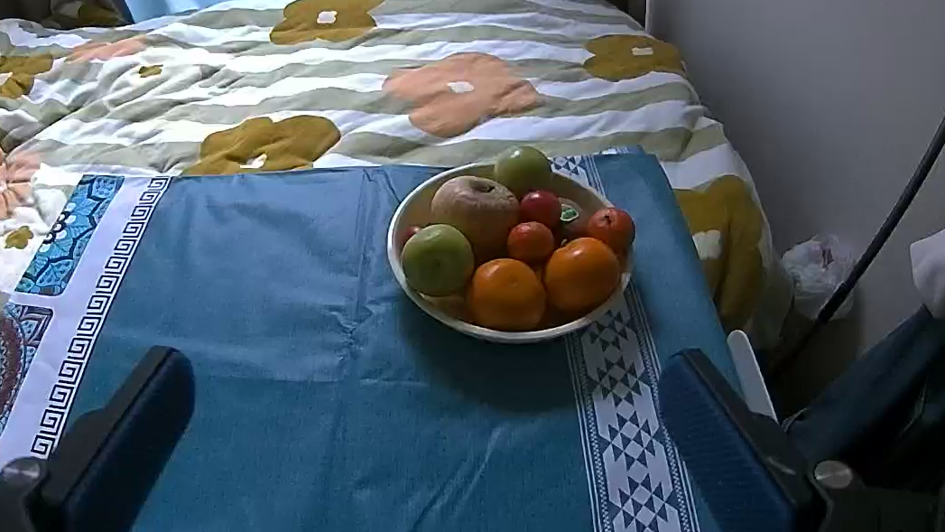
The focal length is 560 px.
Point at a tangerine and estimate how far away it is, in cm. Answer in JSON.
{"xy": [503, 295], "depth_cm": 38.1}
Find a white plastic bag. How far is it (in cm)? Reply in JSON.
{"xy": [819, 263], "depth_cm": 77.3}
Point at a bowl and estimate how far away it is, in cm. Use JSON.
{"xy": [412, 210], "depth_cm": 48.1}
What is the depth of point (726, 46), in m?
1.129
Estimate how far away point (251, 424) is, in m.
0.355
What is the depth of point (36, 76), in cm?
112.2
